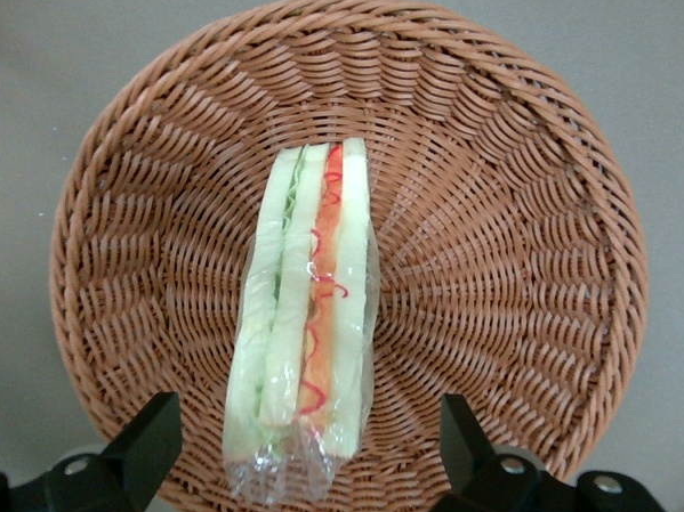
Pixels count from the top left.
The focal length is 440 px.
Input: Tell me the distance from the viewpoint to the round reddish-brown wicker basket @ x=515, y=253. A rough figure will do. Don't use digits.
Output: two hundred forty-eight millimetres
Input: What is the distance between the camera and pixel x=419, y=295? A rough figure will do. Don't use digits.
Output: two hundred fifty-five millimetres
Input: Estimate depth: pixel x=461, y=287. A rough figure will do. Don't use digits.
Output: two hundred fifty millimetres
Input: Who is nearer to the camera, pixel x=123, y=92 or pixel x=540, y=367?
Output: pixel x=123, y=92
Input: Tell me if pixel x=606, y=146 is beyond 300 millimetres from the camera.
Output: no
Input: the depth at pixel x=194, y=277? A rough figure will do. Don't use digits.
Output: two hundred sixty-two millimetres
